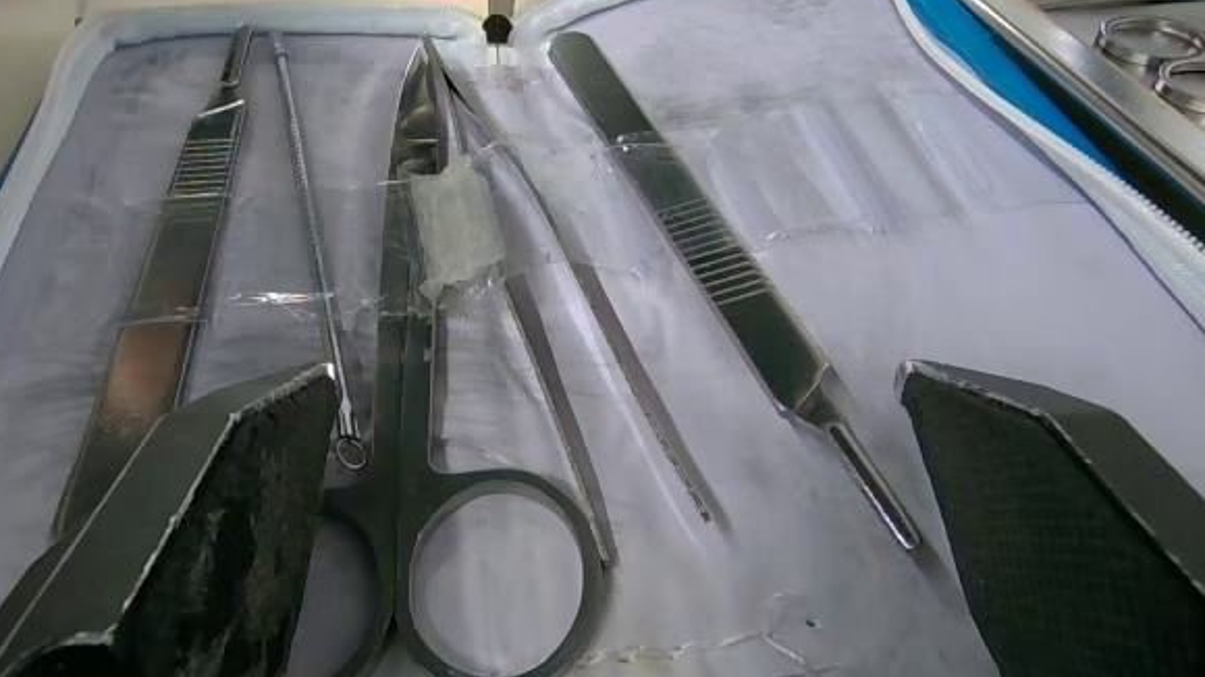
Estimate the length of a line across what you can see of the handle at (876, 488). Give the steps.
True span ~ 1.7 cm
Edge pixels: (832, 422), (915, 547)
Span in pixels = sqrt((915 - 832)**2 + (547 - 422)**2) = 150 px
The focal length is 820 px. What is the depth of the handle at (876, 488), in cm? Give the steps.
Distance = focal length * true span / span in pixels = 820 * 1.7 / 150 = 9.3 cm
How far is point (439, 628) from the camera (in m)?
0.087
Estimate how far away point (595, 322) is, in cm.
11.3
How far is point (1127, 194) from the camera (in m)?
0.117
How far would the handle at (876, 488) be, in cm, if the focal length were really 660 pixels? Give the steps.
Distance = focal length * true span / span in pixels = 660 * 1.7 / 150 = 7.5 cm
